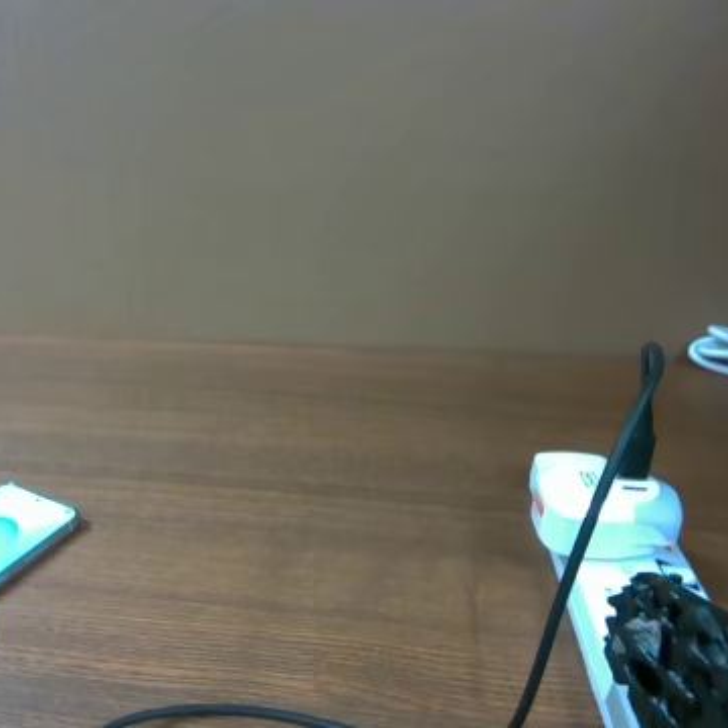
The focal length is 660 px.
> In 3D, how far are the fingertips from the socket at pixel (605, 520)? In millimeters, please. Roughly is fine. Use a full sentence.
The straight-line distance between the gripper tips and the socket at pixel (605, 520) is 275 millimetres.
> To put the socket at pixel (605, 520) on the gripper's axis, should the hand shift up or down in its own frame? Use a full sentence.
To aim directly at the socket at pixel (605, 520), the end effector must shift, in its own frame, down.
